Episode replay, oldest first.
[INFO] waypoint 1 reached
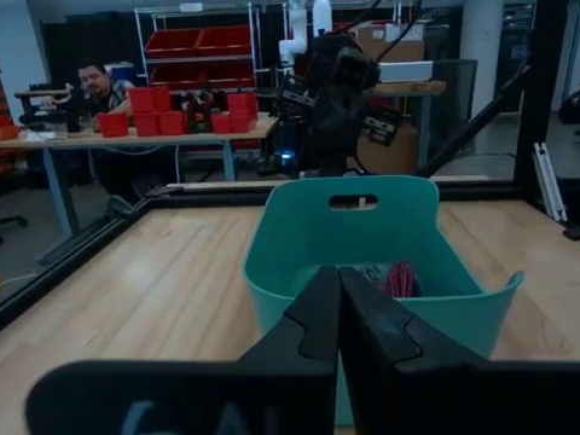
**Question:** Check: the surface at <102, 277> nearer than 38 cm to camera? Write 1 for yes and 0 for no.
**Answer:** 0

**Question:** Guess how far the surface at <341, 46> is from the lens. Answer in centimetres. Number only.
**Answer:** 59.2

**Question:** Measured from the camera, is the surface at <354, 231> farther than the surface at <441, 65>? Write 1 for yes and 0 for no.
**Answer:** 0

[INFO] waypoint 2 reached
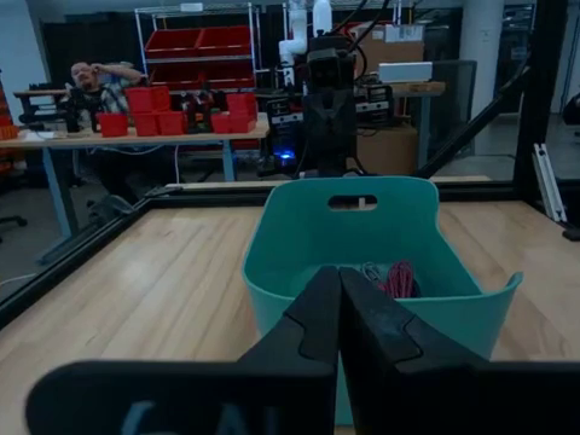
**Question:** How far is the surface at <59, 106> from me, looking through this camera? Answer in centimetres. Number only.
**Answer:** 266.1

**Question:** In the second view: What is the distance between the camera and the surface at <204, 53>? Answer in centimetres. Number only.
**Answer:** 460.6

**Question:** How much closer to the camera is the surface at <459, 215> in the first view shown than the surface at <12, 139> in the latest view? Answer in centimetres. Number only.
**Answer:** 180.3

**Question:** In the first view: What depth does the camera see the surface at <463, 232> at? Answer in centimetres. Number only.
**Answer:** 59.9

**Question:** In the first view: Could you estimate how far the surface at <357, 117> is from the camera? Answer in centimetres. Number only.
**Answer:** 54.0

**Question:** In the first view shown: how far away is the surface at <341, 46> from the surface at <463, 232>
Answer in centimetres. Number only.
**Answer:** 34.3

